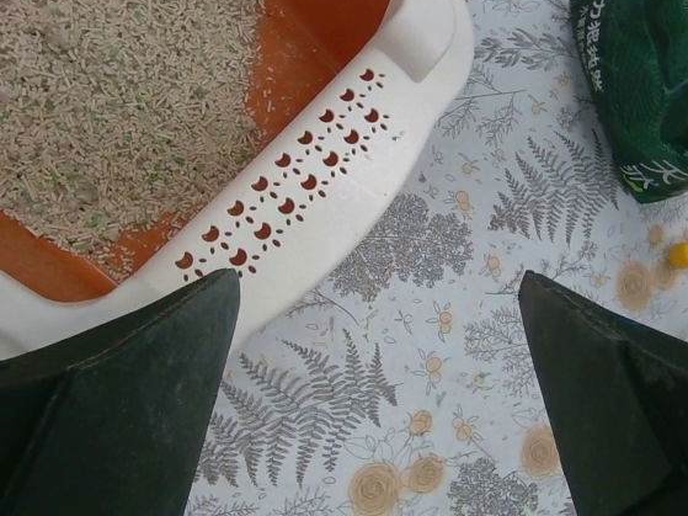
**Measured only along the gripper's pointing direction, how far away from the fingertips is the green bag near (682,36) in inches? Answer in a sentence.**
It's 9.6 in.

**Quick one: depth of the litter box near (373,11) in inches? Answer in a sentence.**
The depth is 10.8 in.

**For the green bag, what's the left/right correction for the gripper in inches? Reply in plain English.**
8.4 in to the right to line up with the green bag.

